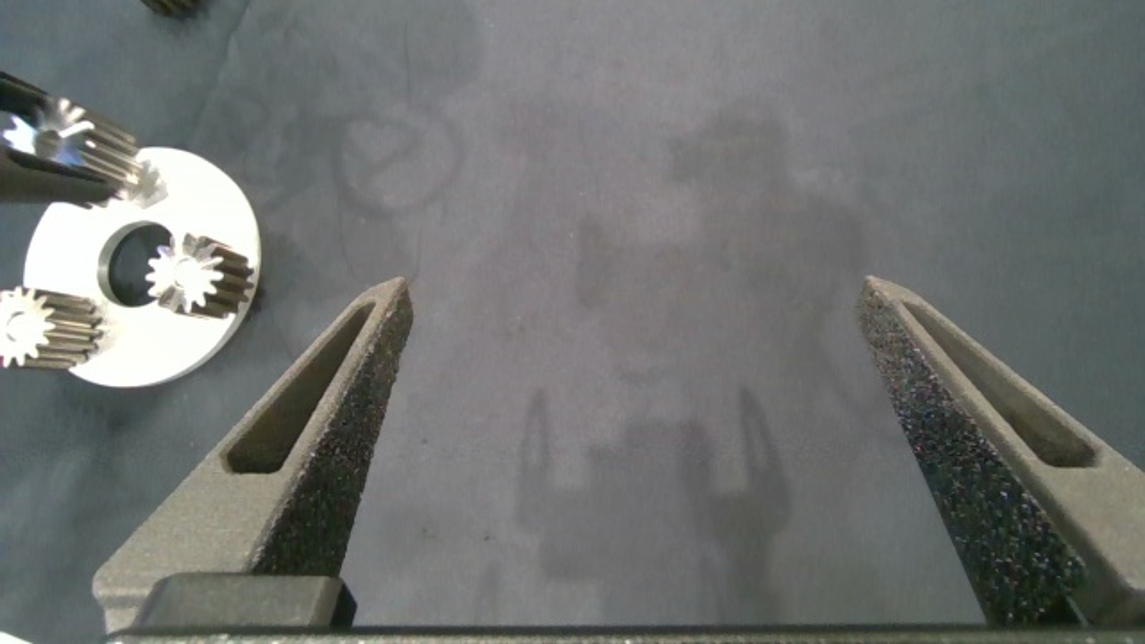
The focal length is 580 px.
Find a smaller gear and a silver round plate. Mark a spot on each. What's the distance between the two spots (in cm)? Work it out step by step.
Smaller gear: at (201, 274), depth ≈ 29.2 cm
Silver round plate: at (156, 342), depth ≈ 31.6 cm
Difference across the image ≈ 5.4 cm
Depth difference = 31.6 - 29.2 = 2.4 cm
Total distance = sqrt(difference across the image^2 + depth difference^2) = sqrt(5.4^2 + 2.4^2) = 5.9 cm
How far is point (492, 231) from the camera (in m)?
0.32
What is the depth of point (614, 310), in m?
0.30
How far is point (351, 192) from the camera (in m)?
0.33
